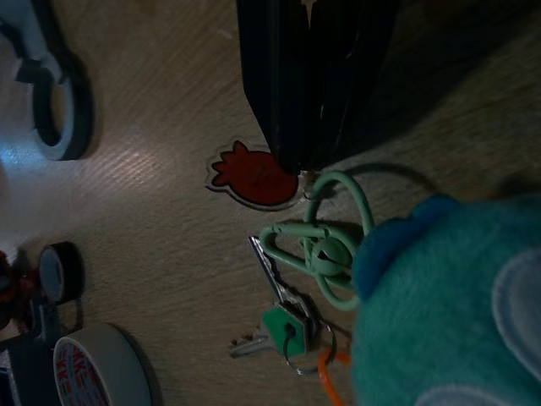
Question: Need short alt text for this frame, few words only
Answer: Keyring and plush on a wooden surface

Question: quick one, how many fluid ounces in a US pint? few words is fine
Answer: 16 US fluid ounces

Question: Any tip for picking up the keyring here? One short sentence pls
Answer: Grip the light green loop and lift slowly so the attached pieces don't snag on anything nearby.

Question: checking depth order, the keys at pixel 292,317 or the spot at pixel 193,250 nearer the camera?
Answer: keys at pixel 292,317

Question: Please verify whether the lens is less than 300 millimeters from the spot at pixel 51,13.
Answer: yes

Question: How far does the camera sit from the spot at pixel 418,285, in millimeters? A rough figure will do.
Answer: 66

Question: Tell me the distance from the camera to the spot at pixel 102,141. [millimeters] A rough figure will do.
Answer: 200

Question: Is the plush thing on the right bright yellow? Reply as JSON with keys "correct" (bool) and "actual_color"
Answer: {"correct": false, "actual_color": "teal"}

